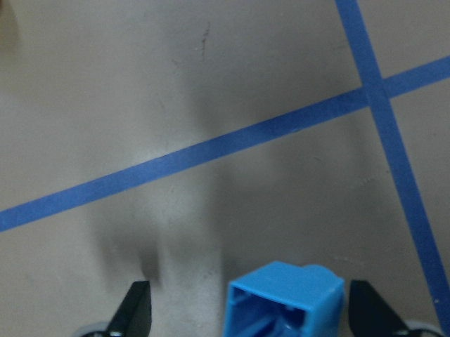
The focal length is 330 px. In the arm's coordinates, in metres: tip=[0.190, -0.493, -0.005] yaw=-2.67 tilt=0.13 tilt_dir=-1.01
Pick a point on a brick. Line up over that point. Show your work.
Brick: at (284, 298)
Spot straight below the gripper: (252, 286)
Error right in the image ≈ 0.011 m
Error up in the image ≈ 0.004 m
Image right, in the arm's axes = (cos(yaw), sin(yaw)) = (cos(-2.67), sin(-2.67)) = (-0.891, -0.454)
Image up, in the arm's axes = (-sin(yaw), cos(yaw)) = (0.454, -0.891)
Move = error right · image right + error up · image up = 0.011 · (-0.891, -0.454) + 0.004 · (0.454, -0.891) = (-0.008, -0.009) m
Target = tip + move = (0.190, -0.493) + (-0.008, -0.009) = (0.182, -0.502) m
Length of the move = √((-0.008)² + (-0.009)²) = 0.012 m
Already lined up (within 0.02 m)? 0.012 < 0.02, so yes
